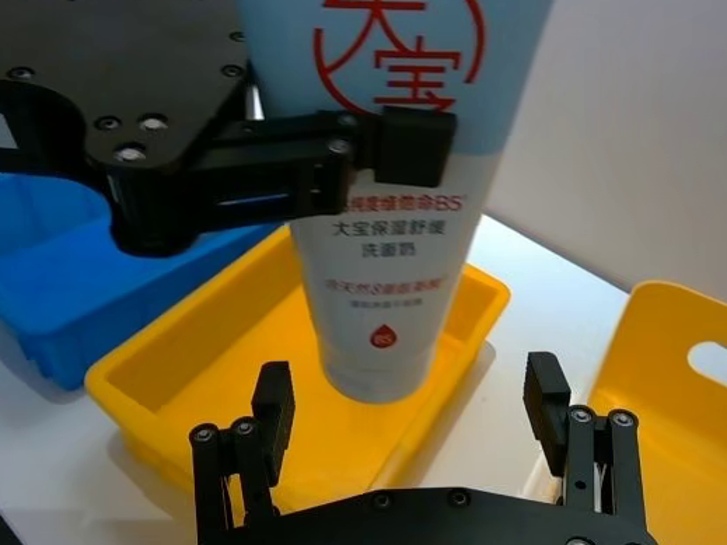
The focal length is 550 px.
> Give the depth of the point at 446,425 relative to the camera. No need to be exact. Reply in plain English.
It's 399 millimeters away.
> The point at 709,402 — depth? No need to be exact. Reply in plain English.
391 millimeters.
> What's the camera depth reading for the point at 454,401? No need to be exact. Reply in plain English.
I'd estimate 416 millimeters.
> Which is further off, the point at 338,161 or the point at 196,251? Reply in plain English.
The point at 196,251 is further.
> how far away is the point at 654,25 from the camera in this shot
No need to be exact. Reply in plain English.
About 430 millimeters.
